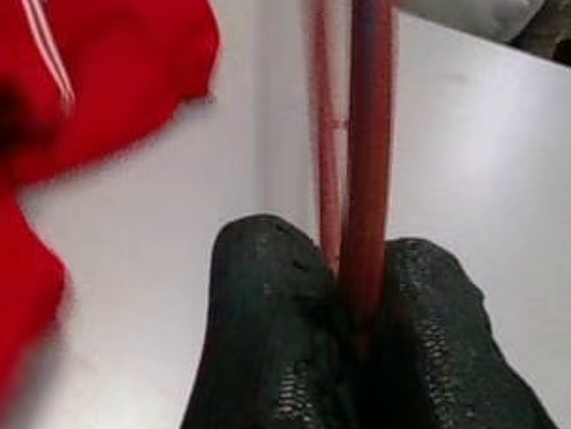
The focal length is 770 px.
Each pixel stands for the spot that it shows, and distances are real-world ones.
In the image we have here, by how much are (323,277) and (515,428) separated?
25 millimetres

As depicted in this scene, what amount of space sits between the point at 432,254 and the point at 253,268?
0.067 feet

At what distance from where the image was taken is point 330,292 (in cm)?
7.9

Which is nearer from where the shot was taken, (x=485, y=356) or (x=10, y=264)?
(x=485, y=356)

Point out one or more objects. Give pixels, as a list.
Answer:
- wire (362, 134)

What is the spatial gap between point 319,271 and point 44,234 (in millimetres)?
297

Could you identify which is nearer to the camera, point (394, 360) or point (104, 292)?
point (394, 360)

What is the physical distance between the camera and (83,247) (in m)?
0.352

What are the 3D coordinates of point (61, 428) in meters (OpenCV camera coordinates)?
(-0.079, 0.075, 0.272)

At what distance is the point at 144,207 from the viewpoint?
0.383 metres

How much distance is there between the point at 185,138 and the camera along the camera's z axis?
44.4cm

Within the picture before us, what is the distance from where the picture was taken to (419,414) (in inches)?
2.57

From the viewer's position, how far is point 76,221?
366 mm

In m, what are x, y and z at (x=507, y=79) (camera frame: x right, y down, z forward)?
(0.171, -0.105, 0.597)

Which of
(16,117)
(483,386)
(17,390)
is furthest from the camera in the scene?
(16,117)

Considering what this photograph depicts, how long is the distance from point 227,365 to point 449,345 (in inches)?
0.79

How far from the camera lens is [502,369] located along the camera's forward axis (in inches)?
2.76

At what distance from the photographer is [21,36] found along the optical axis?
395mm
